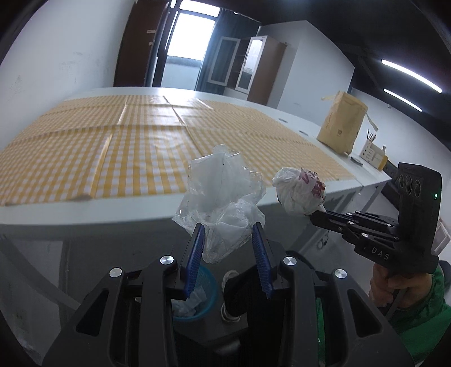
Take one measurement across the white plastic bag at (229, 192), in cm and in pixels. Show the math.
True size ≈ 7.9 cm
Edges: (184, 228), (256, 172)
Size in pixels = √((256 - 184)² + (228 - 172)²) = 91 px
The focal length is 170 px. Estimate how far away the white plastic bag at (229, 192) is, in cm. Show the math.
Depth = focal length × true size / size in pixels = 170 × 7.9 / 91 = 14.8 cm
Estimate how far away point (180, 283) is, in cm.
6.6
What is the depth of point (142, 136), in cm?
34.2
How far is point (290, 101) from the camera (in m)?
2.48
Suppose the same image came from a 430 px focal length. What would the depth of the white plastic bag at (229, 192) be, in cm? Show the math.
Depth = focal length × true size / size in pixels = 430 × 7.9 / 91 = 37.3 cm
